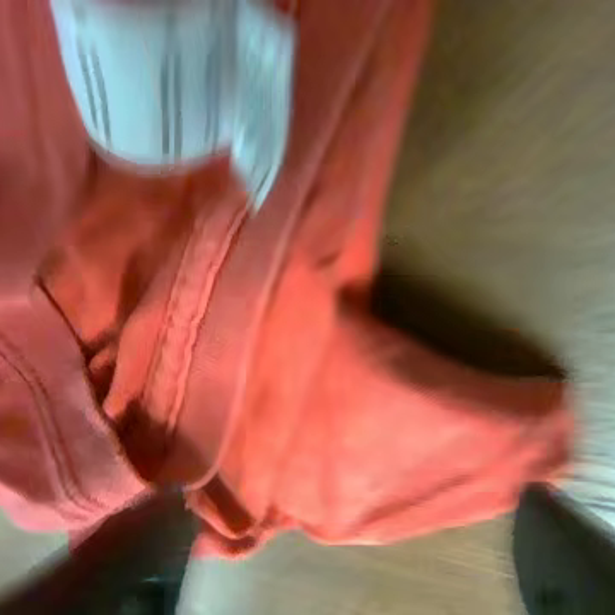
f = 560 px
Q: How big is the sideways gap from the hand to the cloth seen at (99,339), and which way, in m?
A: Roughly 0.065 metres to the left.
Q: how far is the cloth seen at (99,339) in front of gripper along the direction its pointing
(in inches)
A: About 2.1 inches.
